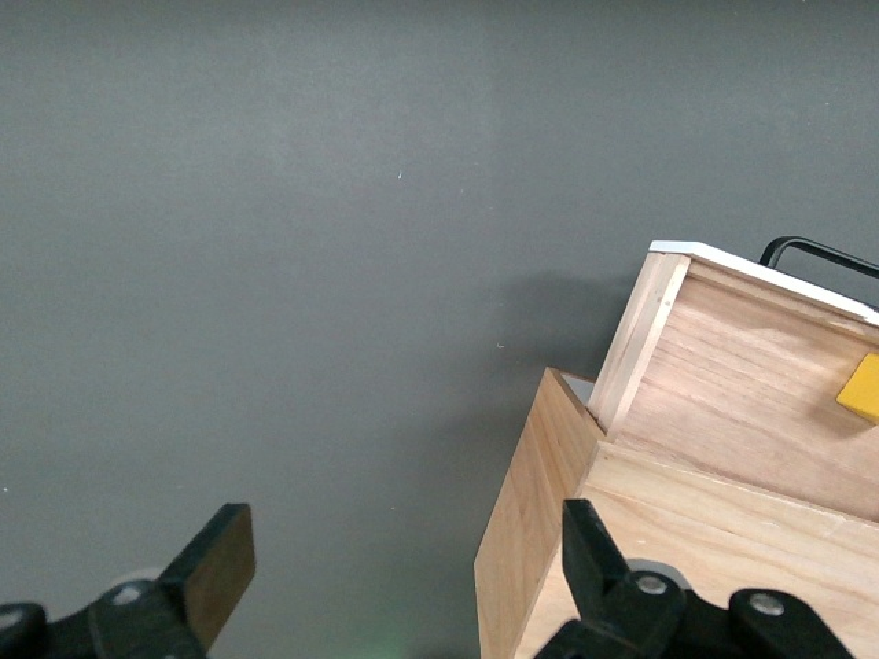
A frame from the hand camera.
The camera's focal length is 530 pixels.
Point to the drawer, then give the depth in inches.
(x=742, y=398), 17.6 inches

